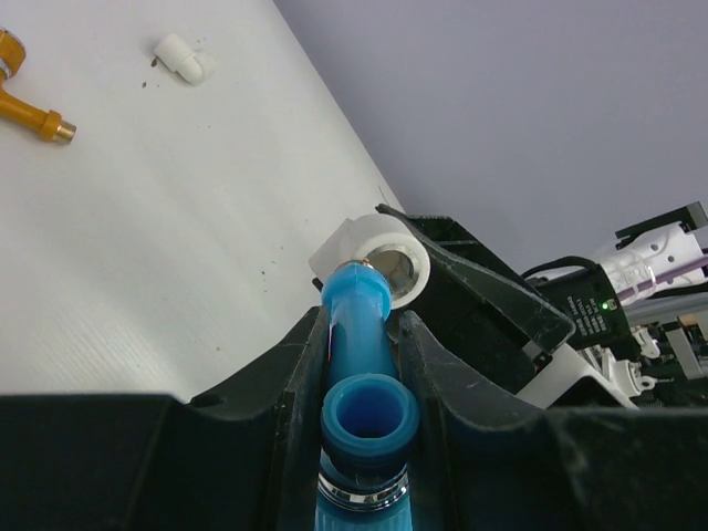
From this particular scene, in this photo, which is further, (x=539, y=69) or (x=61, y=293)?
(x=539, y=69)

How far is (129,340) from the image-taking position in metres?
0.382

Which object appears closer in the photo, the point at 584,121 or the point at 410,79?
the point at 584,121

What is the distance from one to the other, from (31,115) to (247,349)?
0.951 ft

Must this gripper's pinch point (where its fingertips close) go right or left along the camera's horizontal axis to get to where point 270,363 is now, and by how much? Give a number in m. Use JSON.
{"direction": "left", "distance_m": 0.021}

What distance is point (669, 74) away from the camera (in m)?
0.612

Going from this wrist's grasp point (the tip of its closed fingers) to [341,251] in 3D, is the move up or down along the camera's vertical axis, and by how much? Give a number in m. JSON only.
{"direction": "up", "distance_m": 0.026}

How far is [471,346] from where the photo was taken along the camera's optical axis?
0.846ft

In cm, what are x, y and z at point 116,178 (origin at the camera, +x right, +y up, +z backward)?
(-24.0, 8.7, -42.4)

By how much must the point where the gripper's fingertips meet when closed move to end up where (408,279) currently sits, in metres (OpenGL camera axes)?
(0.022, 0.013, -0.056)

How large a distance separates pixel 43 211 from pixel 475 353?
0.369m

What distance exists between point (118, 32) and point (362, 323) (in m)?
0.527

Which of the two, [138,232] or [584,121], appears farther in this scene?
[584,121]

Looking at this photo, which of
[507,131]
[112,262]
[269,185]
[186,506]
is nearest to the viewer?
[186,506]

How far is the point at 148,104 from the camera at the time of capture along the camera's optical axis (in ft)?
1.581

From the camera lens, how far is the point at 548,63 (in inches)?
26.25

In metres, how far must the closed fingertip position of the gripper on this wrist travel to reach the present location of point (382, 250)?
0.058

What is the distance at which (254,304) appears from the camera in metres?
0.499

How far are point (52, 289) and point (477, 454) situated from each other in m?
0.400

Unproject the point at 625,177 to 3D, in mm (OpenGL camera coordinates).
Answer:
(435, 145, -701)

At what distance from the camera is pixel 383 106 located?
0.809 m

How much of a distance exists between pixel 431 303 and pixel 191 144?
0.378 m

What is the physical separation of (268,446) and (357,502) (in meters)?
0.049

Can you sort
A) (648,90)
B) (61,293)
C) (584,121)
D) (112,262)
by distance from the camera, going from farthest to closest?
(584,121) → (648,90) → (112,262) → (61,293)

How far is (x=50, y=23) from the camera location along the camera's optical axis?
42.7 centimetres

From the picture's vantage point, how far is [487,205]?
0.820 m

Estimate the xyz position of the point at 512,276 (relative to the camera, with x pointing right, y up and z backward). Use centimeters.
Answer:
(8.9, -0.6, -25.2)
